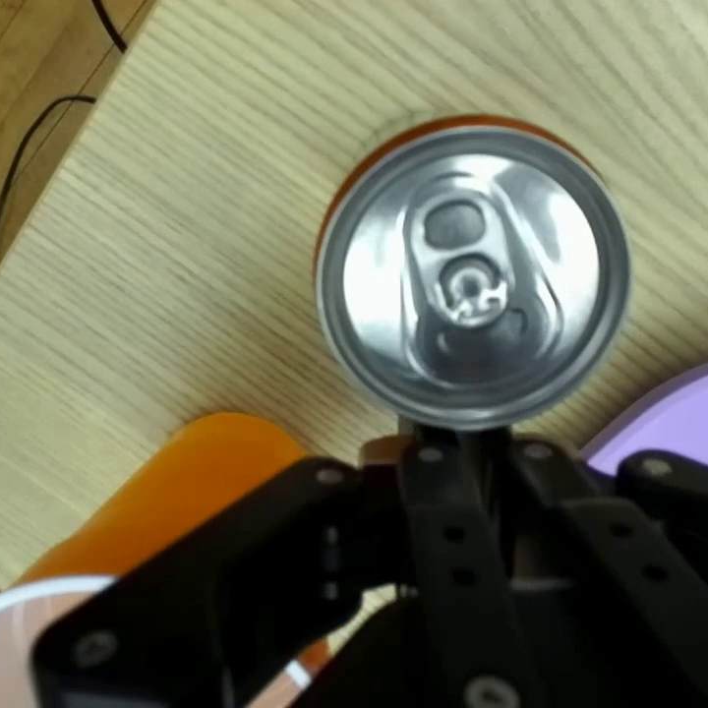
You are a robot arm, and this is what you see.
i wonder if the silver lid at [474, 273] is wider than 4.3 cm Yes.
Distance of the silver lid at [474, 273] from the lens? ~5.1 in.
